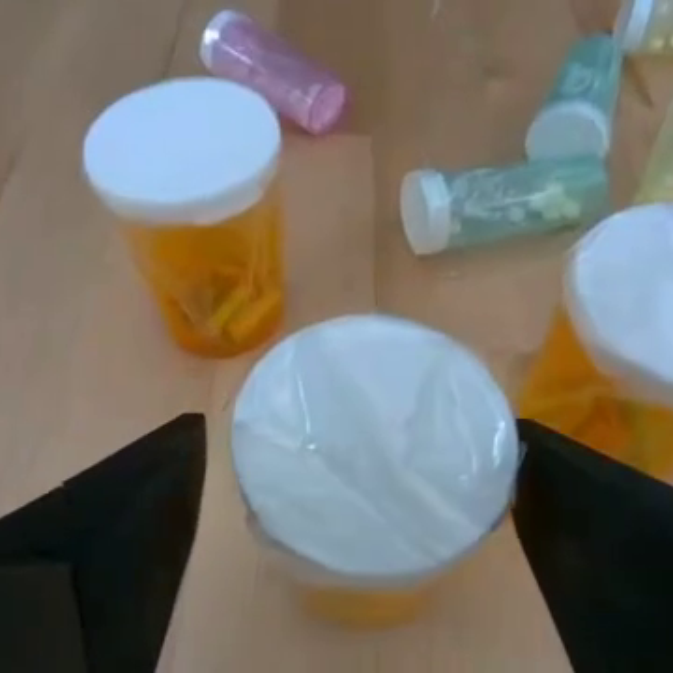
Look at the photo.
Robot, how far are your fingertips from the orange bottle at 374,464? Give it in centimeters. Roughly 1.6 cm
